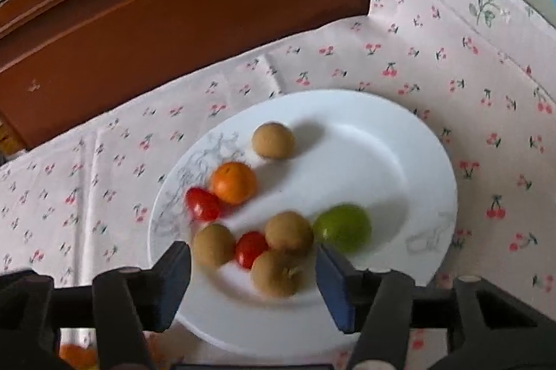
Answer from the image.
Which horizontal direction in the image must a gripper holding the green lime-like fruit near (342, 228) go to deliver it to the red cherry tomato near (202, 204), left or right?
left
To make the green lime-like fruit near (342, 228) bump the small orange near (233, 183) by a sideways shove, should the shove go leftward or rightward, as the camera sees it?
leftward
